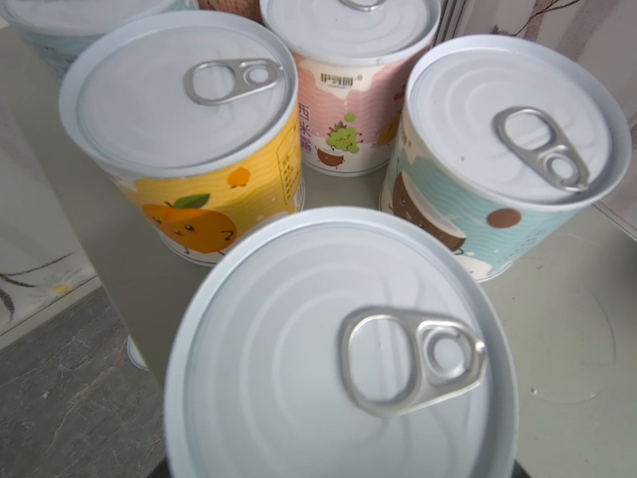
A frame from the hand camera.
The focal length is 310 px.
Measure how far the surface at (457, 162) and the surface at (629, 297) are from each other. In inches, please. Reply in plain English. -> ~4.7 inches
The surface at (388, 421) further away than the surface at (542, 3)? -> Nope
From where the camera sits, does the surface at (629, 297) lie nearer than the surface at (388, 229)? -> Nope
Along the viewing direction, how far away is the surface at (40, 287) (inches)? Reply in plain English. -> It's 19.7 inches away.
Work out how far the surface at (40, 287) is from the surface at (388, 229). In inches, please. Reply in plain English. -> Best guess: 24.1 inches.
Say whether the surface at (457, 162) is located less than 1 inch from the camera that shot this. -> Nope
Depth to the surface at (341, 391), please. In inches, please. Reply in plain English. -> Its depth is about 2.6 inches.
